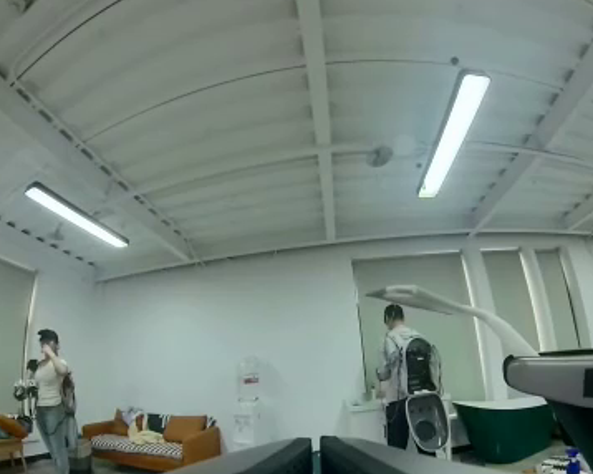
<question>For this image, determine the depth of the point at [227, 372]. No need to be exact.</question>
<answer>2.6 meters</answer>
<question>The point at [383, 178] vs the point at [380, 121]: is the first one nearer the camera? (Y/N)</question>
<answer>N</answer>
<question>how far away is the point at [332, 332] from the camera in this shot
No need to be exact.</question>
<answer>2.6 meters</answer>
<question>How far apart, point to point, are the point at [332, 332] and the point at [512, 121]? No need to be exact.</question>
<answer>2.6 meters</answer>
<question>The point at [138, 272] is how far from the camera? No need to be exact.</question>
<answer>3.3 meters</answer>
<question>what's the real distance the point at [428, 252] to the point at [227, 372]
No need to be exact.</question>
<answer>2.9 meters</answer>
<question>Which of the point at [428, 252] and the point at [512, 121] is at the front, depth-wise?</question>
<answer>The point at [512, 121]</answer>
